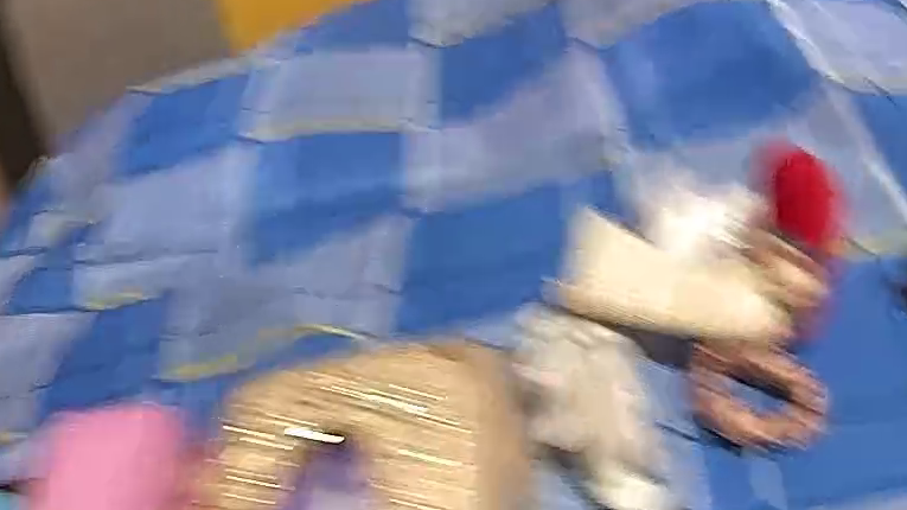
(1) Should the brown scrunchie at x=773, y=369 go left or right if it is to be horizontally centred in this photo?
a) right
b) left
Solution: b) left
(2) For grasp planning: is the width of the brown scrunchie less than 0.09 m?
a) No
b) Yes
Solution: b) Yes
